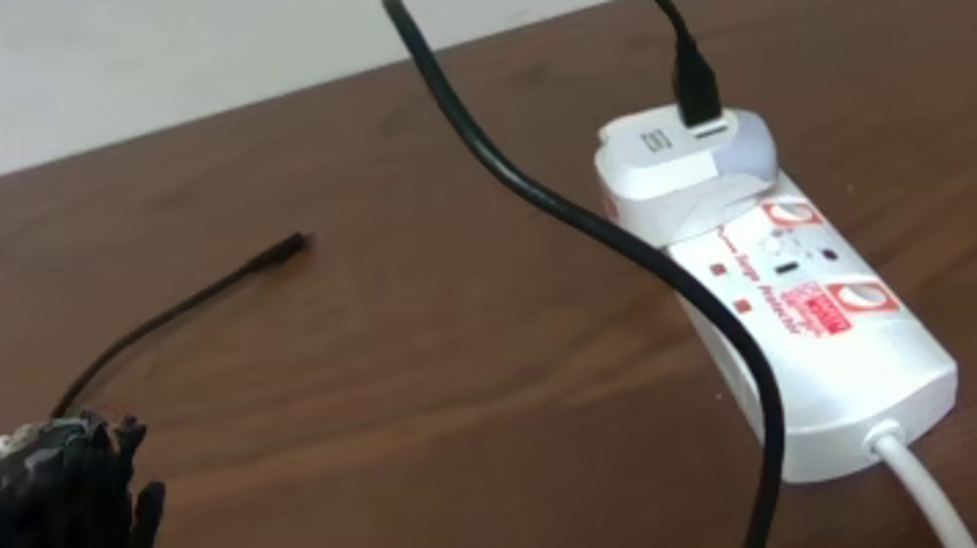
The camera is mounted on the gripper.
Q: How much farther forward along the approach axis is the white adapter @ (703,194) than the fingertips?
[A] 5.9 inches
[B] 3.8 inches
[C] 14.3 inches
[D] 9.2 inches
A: D
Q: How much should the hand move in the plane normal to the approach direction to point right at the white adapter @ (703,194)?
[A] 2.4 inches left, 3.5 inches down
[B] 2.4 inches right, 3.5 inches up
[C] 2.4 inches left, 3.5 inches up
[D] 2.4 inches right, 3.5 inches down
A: D
